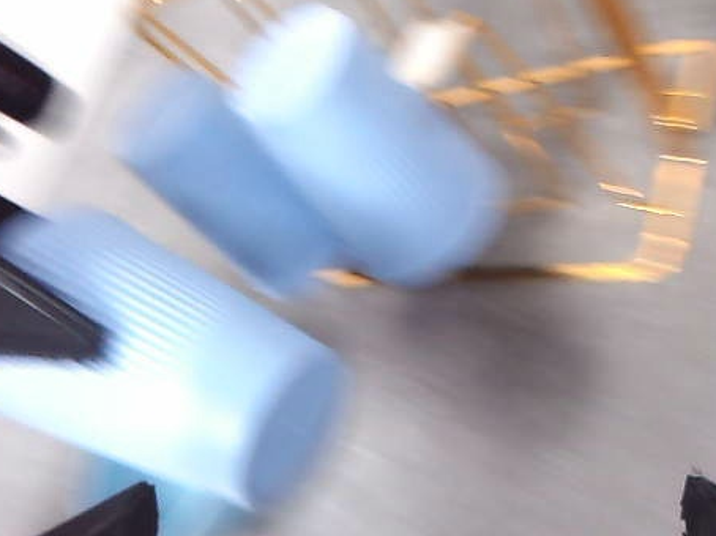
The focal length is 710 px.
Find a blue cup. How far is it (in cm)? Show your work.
Position in the image: (208, 394)
Edges: (108, 457), (190, 264)
Size in the image = sqrt((190 - 108)^2 + (457 - 264)^2) = 210 px
Real size: about 5.9 cm
Depth = focal length * real size / size in the image = 710 * 5.9 / 210 = 19.9 cm
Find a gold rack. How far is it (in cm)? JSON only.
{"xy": [671, 216], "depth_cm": 31.8}
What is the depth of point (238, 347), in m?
0.196
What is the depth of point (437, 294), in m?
0.386
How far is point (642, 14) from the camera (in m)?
0.375
